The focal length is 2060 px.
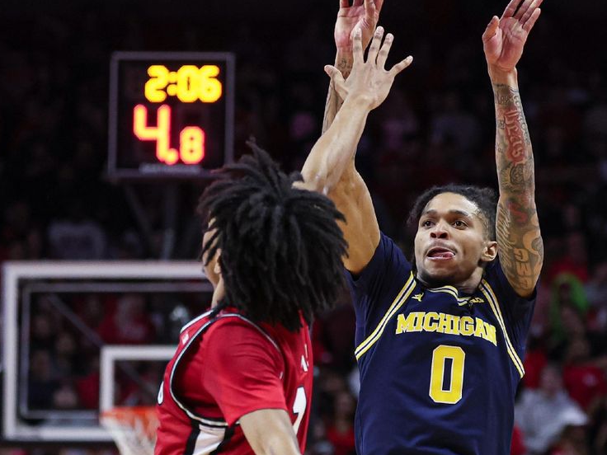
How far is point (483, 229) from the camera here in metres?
6.79

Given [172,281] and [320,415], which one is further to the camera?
[320,415]

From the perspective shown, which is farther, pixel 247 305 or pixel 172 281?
pixel 172 281

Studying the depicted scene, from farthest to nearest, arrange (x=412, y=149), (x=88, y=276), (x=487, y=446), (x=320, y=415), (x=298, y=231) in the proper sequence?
1. (x=412, y=149)
2. (x=320, y=415)
3. (x=88, y=276)
4. (x=487, y=446)
5. (x=298, y=231)

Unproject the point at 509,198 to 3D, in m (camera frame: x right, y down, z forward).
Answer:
(0.67, -0.10, 6.69)

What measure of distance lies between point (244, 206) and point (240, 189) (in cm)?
11

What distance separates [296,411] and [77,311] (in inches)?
371

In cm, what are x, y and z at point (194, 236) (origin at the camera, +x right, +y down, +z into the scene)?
(-78, 7, 1465)

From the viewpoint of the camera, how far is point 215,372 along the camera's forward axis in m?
4.92

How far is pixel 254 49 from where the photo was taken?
24620 mm

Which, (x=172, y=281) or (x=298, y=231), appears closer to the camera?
(x=298, y=231)

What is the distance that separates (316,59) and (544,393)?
887 cm

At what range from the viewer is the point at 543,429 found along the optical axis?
16216 millimetres

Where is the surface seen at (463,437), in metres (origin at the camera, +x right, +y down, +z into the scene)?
(0.47, 0.62, 6.08)

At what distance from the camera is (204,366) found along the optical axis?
499 centimetres

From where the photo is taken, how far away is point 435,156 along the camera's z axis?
2115 cm

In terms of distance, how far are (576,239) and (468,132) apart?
11.3 ft

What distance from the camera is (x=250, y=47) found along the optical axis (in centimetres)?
2463

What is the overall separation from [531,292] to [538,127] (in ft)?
51.3

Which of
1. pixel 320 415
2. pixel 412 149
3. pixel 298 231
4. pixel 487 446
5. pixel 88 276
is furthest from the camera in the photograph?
pixel 412 149

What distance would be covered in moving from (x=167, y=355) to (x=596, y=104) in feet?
33.8

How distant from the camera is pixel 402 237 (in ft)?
61.4

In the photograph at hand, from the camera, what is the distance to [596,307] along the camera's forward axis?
18.1 metres
